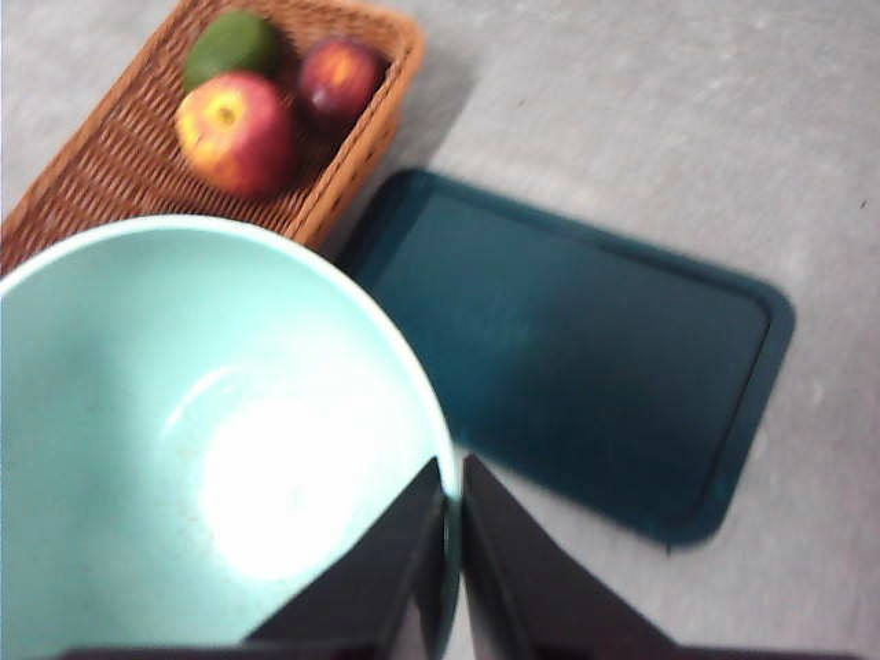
The real-world width of the dark plum at (337, 76) is close to 4.9 centimeters.
Looking through the camera, the green fruit at (231, 46) is about 41.2 centimeters away.
From the viewpoint of this photo, the red-yellow apple at (235, 131) is 37.6 centimeters away.
